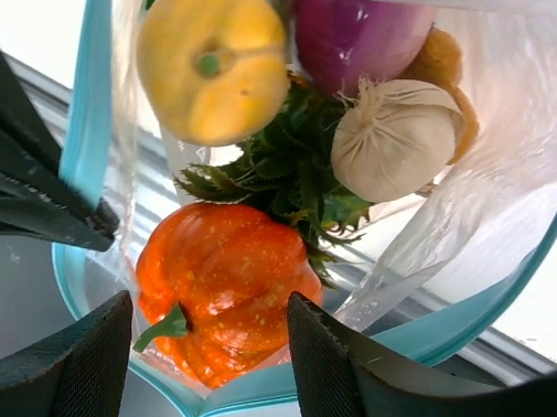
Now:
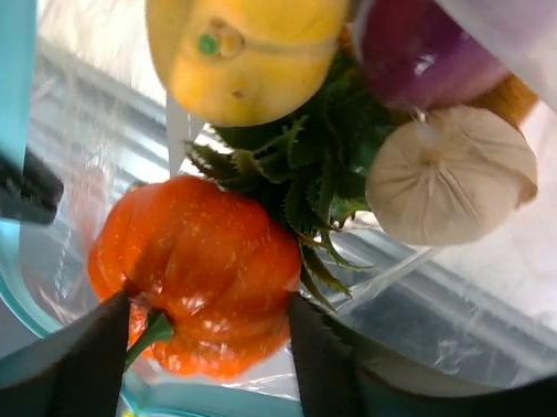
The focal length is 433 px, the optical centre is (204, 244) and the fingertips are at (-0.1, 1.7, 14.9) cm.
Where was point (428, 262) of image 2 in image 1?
[420, 289]
